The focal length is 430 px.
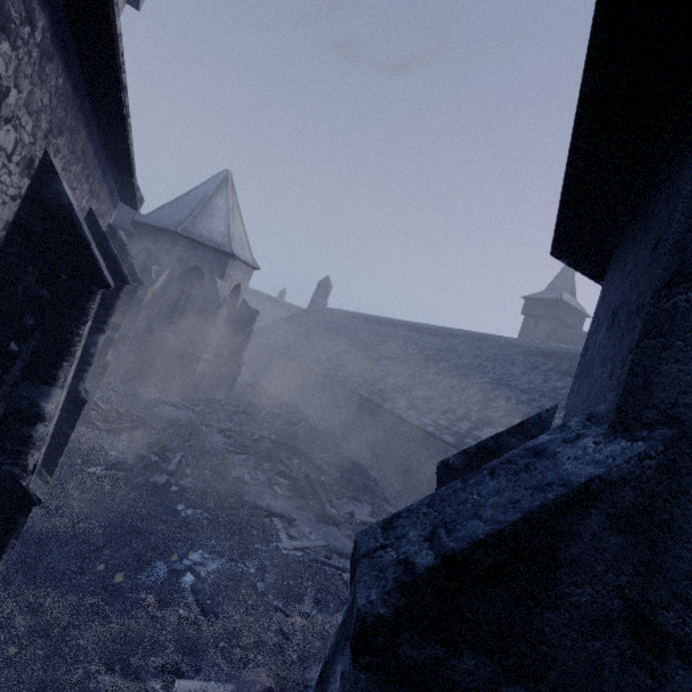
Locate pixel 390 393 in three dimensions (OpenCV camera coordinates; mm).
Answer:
(2544, 2581, 24124)

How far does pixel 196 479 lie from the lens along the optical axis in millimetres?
12269

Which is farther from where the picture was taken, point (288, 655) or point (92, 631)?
point (288, 655)

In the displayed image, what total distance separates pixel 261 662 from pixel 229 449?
33.0ft

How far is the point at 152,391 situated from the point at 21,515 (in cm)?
1617

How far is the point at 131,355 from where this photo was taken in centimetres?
2018

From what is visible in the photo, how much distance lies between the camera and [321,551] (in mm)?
10777

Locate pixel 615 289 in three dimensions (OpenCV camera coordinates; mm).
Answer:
(2387, -507, 3658)

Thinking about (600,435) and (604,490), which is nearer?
(604,490)

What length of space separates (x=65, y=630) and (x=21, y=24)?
6.94m

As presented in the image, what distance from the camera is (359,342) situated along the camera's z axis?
34.9m

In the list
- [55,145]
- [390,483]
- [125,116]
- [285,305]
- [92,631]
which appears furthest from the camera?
[285,305]

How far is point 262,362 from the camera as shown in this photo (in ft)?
144

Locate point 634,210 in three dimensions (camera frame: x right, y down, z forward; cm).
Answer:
(286, -135, 404)

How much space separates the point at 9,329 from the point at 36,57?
2696 millimetres

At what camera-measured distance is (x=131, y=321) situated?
19463 millimetres

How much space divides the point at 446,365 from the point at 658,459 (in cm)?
2362

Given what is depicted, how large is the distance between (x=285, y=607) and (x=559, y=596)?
7.73 metres

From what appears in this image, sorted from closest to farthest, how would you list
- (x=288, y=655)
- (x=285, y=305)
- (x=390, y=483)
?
(x=288, y=655) < (x=390, y=483) < (x=285, y=305)

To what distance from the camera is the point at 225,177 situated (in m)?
23.2

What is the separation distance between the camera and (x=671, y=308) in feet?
6.49

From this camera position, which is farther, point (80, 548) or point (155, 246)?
point (155, 246)

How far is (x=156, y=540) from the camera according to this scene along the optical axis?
8610 mm
